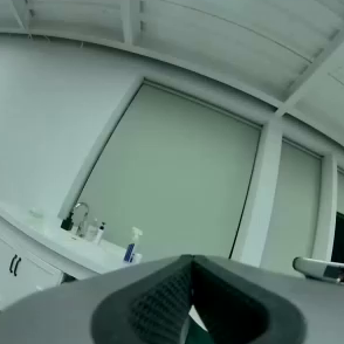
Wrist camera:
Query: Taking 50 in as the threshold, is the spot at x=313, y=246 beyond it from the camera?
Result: yes
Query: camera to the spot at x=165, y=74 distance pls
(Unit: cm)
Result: roughly 189 cm
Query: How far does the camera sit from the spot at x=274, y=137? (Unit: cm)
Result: roughly 180 cm
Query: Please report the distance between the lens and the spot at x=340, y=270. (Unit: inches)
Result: roughly 7 in
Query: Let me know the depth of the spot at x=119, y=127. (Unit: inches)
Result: roughly 73 in
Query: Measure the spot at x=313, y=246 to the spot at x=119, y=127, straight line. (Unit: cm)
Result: roughly 264 cm
